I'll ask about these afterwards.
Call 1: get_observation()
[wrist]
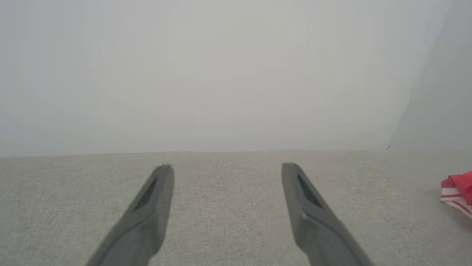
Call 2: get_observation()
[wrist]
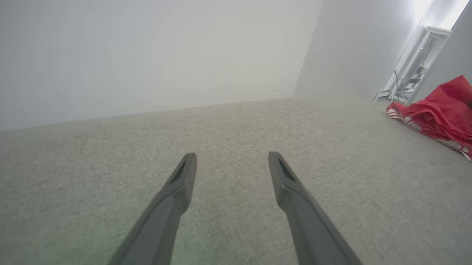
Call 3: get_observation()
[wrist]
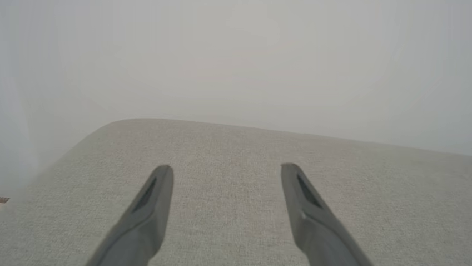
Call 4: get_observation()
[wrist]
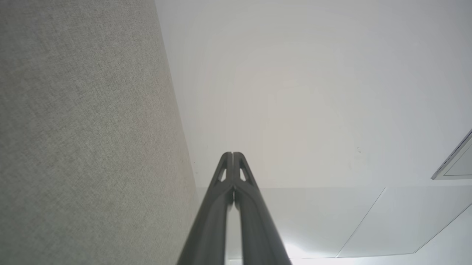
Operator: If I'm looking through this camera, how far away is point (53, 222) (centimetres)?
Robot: 12cm
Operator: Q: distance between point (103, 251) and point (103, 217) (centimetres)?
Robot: 3cm
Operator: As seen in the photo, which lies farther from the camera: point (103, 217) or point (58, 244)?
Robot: point (103, 217)
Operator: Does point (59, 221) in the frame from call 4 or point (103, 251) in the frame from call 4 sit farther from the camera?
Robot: point (103, 251) in the frame from call 4
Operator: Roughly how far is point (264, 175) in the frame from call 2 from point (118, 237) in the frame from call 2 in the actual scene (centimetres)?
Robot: 15cm
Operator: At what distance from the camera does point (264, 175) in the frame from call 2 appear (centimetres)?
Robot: 21cm
